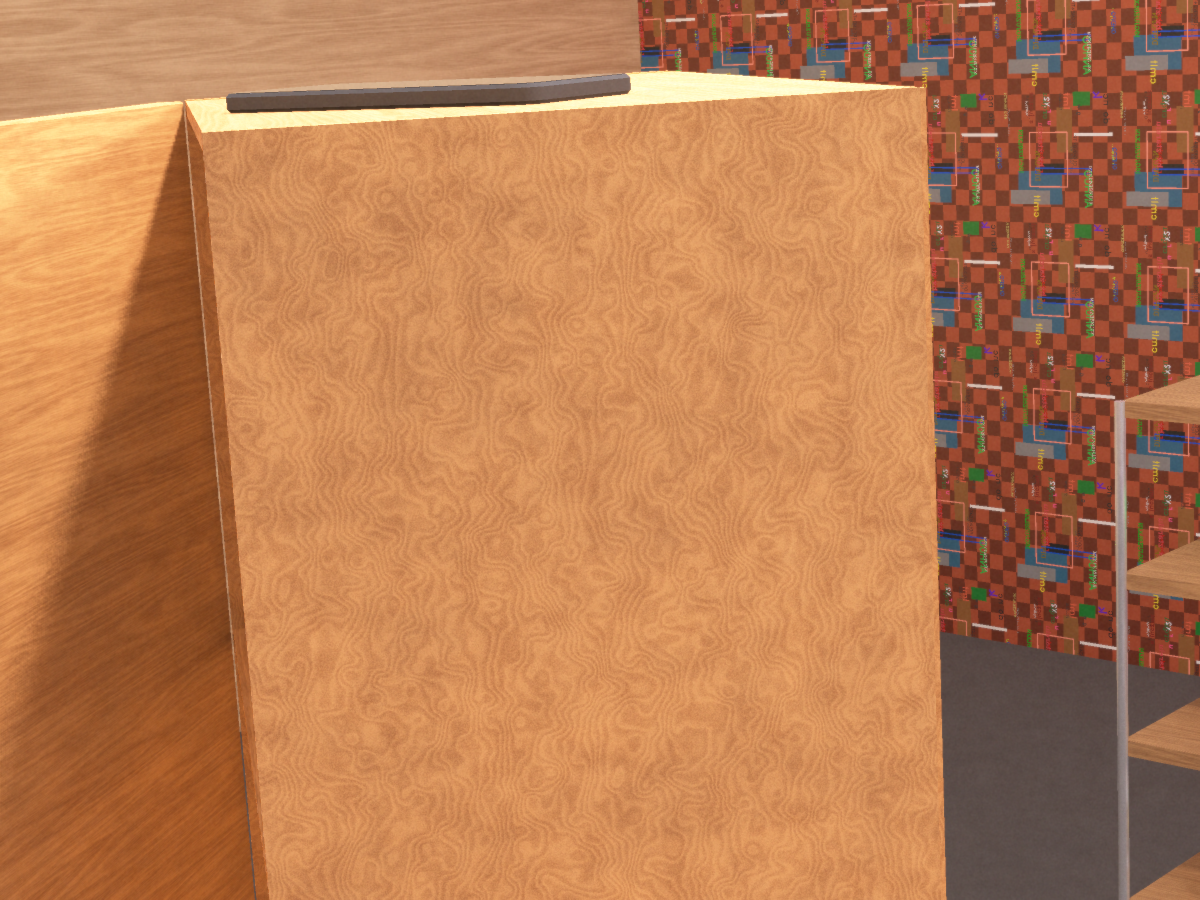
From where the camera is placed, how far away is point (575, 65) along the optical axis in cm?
463.8

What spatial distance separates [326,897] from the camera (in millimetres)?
799

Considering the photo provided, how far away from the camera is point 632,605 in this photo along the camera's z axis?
2.630 feet

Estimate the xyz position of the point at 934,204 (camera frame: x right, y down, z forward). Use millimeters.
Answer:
(659, -484, 4348)

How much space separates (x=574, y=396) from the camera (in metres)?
0.78

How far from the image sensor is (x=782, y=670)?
818mm

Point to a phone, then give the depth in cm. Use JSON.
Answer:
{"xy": [431, 93], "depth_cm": 85.6}

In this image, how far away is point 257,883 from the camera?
120.4 cm

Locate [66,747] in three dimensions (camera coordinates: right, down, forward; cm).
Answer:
(-24.3, 13.5, 100.4)

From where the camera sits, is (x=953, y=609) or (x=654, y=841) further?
(x=953, y=609)

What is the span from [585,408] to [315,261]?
10.9cm

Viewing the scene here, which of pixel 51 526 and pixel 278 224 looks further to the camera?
pixel 51 526

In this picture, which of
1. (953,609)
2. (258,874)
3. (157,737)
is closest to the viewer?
(157,737)

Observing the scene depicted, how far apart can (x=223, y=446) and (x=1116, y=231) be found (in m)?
3.18

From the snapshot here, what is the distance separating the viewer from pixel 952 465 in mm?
4431

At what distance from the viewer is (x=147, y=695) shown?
3.554ft

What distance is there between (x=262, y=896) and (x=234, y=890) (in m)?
0.03

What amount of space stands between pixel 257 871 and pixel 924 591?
520 millimetres
